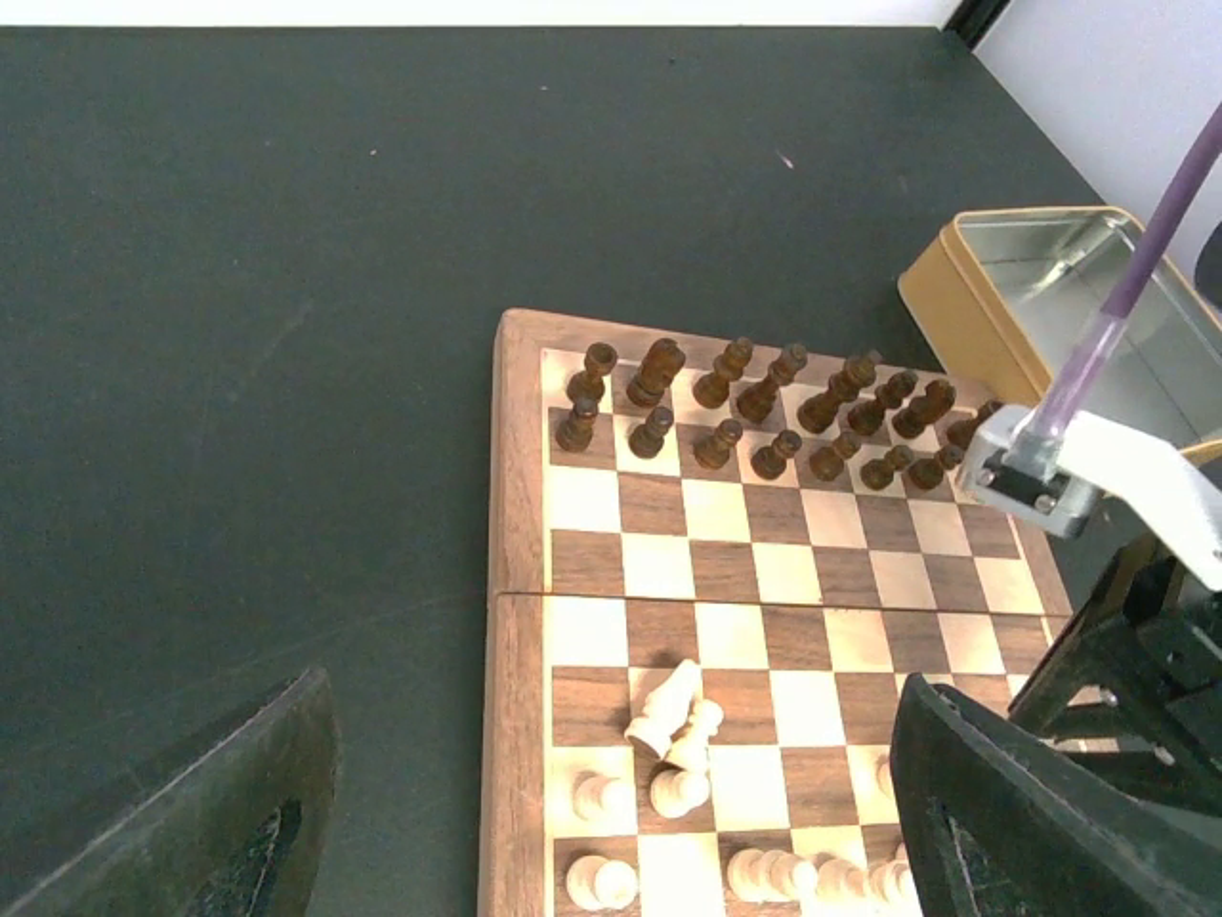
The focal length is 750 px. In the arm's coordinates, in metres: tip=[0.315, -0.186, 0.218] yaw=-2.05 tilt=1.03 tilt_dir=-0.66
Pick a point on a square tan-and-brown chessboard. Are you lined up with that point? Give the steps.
Square tan-and-brown chessboard: at (808, 591)
Spot straight below the gripper: (445, 849)
Offset right in the picture ≈ 0.143 m
Offset up in the picture ≈ 0.106 m
Picture right, in the arm's axes = (cos(yaw), sin(yaw)) = (cos(-2.05), sin(-2.05)) = (-0.461, -0.887)
Picture up, in the arm's axes = (-sin(yaw), cos(yaw)) = (0.887, -0.461)
Move = offset right × picture right + offset up × picture up = 0.143 × (-0.461, -0.887) + 0.106 × (0.887, -0.461) = (0.028, -0.176) m
New position = tip + move = (0.315, -0.186) + (0.028, -0.176) = (0.343, -0.362) m
Distance to move = √(0.028² + (-0.176)²) = 0.178 m
Lined up (within 0.02 m)? 0.178 ≥ 0.02, so no
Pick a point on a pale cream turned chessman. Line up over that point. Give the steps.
Pale cream turned chessman: at (663, 711)
Spot straight below the gripper: (445, 849)
Offset right in the picture ≈ 0.069 m
Offset up in the picture ≈ 0.045 m
Picture right, in the arm's axes = (cos(yaw), sin(yaw)) = (cos(-2.05), sin(-2.05)) = (-0.461, -0.887)
Picture up, in the arm's axes = (-sin(yaw), cos(yaw)) = (0.887, -0.461)
Move = offset right × picture right + offset up × picture up = 0.069 × (-0.461, -0.887) + 0.045 × (0.887, -0.461) = (0.008, -0.082) m
New position = tip + move = (0.315, -0.186) + (0.008, -0.082) = (0.323, -0.268) m
Distance to move = √(0.008² + (-0.082)²) = 0.082 m
Already lined up (within 0.02 m)? 0.082 ≥ 0.02, so no
